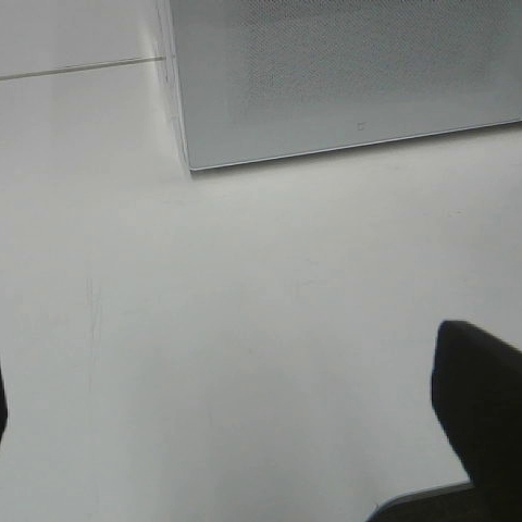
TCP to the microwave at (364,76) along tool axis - 0.396 m.
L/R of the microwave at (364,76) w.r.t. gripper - Right.
